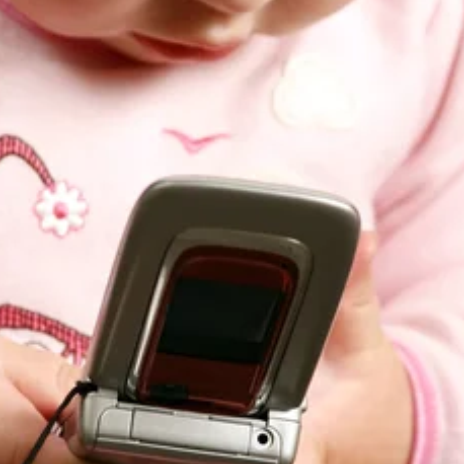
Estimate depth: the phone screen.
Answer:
Roughly 49.2 cm from the viewpoint.
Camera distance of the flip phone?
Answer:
I'd say 49.4 cm.
